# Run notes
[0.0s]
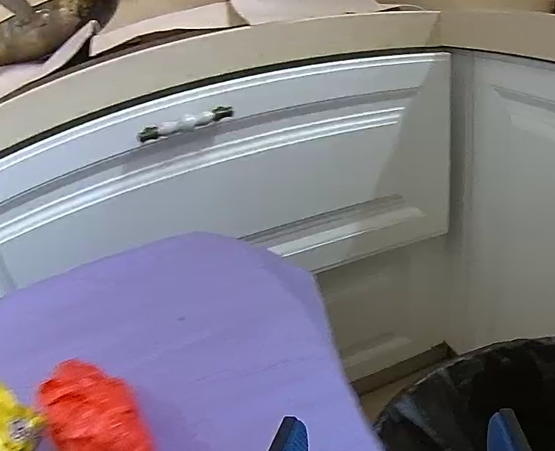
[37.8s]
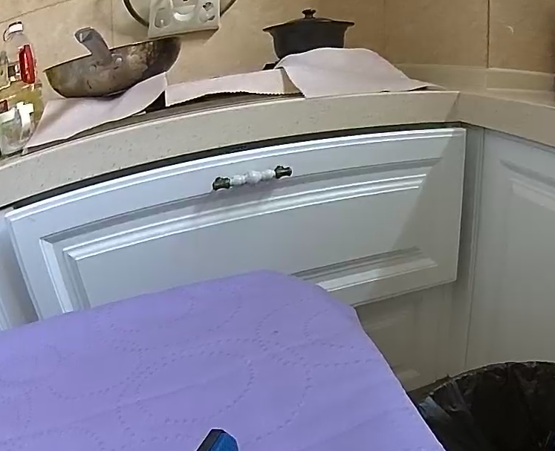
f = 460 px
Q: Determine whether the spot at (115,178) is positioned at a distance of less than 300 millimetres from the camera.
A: no
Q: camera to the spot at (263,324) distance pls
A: I'd say 418 millimetres.
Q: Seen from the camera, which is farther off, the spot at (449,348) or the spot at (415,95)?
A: The spot at (449,348), it's more distant.
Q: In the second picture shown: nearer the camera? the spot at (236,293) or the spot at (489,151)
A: The spot at (236,293), it seems.
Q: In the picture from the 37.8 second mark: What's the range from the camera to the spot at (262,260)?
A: Depth: 738 millimetres.
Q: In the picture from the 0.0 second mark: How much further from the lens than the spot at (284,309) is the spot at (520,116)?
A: 267 millimetres, approximately.
